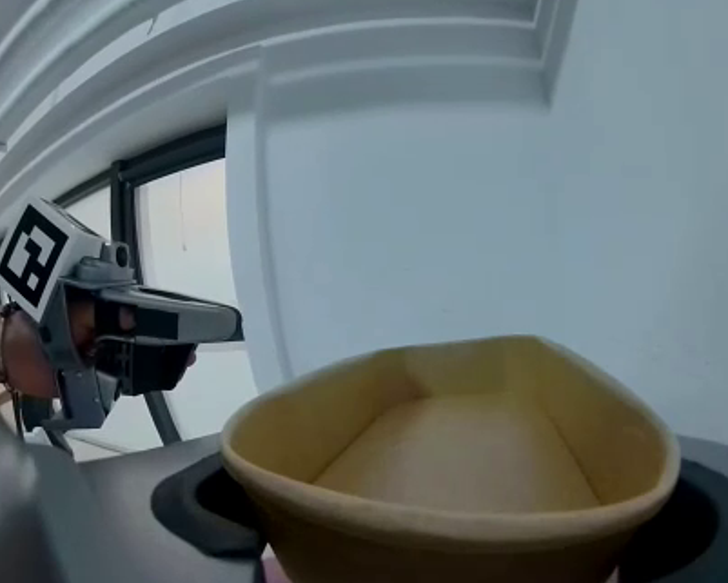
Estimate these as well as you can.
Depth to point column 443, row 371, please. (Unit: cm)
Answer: 19.5 cm.
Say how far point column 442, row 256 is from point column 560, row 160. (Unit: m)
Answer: 0.487 m.
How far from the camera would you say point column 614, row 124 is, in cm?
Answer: 38.0 cm.
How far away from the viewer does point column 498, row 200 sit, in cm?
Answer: 73.3 cm.
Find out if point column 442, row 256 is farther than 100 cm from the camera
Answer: No.
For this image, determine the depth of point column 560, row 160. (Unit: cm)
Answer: 64.7 cm.
